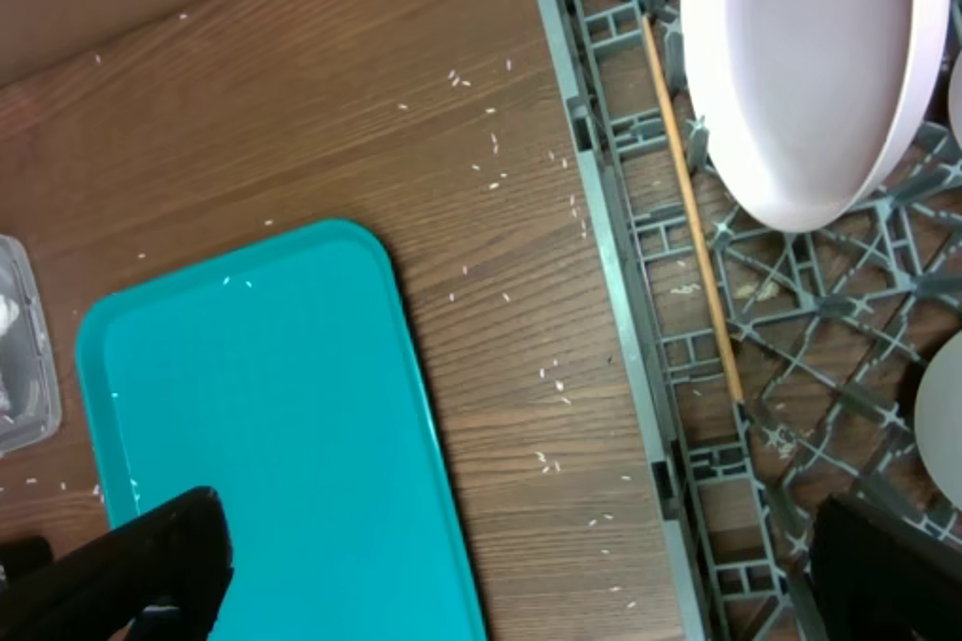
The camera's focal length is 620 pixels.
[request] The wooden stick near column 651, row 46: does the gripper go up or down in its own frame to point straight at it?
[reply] Up
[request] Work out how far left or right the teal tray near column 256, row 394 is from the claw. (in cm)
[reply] Left 20.8 centimeters
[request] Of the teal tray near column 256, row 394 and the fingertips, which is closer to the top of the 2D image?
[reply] The teal tray near column 256, row 394
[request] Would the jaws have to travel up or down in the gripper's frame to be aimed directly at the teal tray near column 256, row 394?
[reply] Down
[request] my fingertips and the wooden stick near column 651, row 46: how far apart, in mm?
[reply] About 351 millimeters
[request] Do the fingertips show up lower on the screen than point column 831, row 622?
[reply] No
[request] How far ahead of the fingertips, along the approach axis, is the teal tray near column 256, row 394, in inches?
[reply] About 13.1 inches
